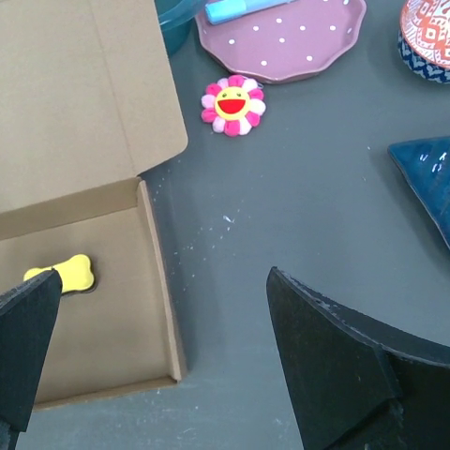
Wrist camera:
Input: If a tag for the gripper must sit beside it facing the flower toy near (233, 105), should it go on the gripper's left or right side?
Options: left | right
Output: right
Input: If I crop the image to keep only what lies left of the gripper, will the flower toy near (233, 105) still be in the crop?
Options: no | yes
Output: no
